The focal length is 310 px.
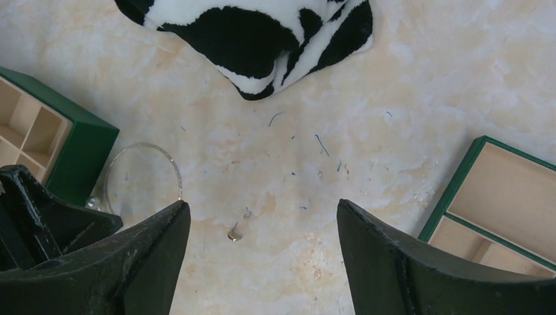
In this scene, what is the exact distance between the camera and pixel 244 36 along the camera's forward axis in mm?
240

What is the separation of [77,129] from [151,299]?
27.4 cm

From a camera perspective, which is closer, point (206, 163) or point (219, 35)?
point (219, 35)

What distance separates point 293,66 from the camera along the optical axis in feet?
0.90

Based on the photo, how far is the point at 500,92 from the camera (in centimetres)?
25.8

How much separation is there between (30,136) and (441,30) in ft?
1.48

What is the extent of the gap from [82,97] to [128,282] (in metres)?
0.37

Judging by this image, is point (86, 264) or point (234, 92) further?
point (234, 92)

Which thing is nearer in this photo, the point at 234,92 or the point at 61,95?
the point at 234,92

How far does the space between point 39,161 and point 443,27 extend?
17.50 inches

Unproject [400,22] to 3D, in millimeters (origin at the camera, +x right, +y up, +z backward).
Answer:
(112, 124, -284)

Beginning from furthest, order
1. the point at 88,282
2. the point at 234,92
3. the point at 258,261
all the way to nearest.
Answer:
the point at 234,92
the point at 258,261
the point at 88,282

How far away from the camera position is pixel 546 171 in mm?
238

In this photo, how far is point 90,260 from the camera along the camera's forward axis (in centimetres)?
7.4

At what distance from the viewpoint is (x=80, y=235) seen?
26.5 cm

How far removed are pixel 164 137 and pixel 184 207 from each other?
225 mm

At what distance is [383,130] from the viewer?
0.918 feet

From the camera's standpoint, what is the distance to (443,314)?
0.06 m

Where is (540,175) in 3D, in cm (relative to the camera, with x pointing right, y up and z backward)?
(20.8, -1.5, -24.5)

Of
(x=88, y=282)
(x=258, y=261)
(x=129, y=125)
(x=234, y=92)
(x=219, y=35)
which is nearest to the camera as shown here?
(x=88, y=282)

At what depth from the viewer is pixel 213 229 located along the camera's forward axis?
0.32 m

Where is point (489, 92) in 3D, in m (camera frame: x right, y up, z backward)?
(0.178, 0.055, -0.260)

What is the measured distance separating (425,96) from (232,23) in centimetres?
17.7
